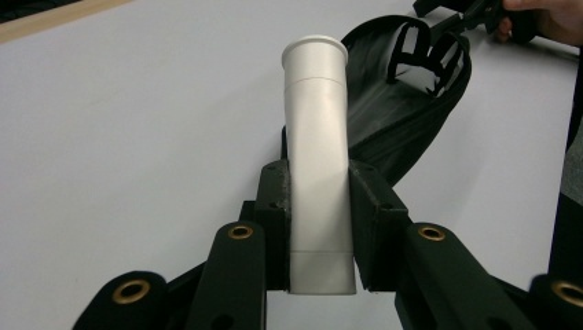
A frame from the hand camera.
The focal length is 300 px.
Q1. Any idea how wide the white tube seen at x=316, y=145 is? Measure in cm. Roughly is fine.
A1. 2 cm.

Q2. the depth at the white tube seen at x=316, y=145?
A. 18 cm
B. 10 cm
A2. B

